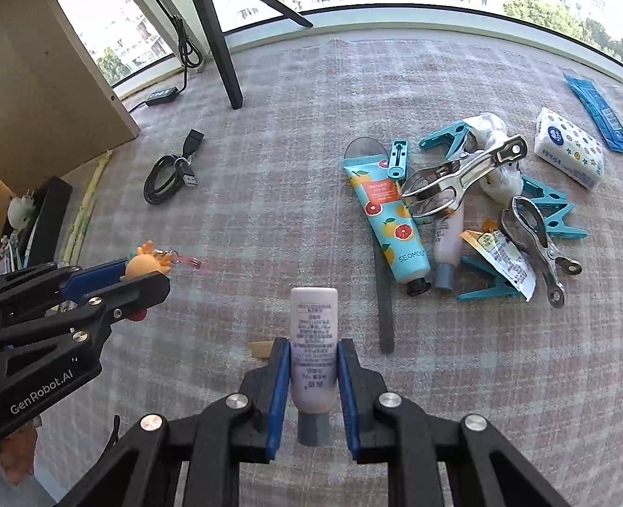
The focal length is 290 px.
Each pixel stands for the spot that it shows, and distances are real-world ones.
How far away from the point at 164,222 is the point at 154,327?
0.105m

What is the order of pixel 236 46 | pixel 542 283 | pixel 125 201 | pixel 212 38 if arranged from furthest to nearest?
1. pixel 236 46
2. pixel 125 201
3. pixel 212 38
4. pixel 542 283

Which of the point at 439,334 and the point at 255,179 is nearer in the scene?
the point at 439,334

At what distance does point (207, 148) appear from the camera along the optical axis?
279 millimetres

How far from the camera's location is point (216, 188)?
256mm

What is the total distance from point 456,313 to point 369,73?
255 millimetres

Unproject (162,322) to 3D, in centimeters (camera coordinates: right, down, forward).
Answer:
(-13.4, 6.0, 22.7)

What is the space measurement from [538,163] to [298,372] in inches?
10.34

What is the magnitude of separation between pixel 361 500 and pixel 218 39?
426 mm

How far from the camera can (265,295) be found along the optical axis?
21.1cm

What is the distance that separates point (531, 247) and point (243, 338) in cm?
22.2

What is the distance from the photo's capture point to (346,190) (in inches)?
8.67

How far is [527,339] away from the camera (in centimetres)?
15.4

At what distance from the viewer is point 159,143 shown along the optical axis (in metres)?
0.310

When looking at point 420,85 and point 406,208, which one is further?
point 420,85

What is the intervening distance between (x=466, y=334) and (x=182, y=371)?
22.3cm

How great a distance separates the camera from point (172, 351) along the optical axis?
0.216m

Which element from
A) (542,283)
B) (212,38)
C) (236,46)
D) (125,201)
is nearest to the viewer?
(542,283)

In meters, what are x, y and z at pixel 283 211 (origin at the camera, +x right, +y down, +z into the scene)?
(-0.023, -0.034, 0.230)

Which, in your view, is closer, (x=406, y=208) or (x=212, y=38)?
(x=406, y=208)

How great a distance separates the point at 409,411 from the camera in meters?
0.069

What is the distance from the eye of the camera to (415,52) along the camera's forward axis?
0.261 metres

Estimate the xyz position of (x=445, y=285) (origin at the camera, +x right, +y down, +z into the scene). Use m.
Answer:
(0.086, 0.019, 0.168)
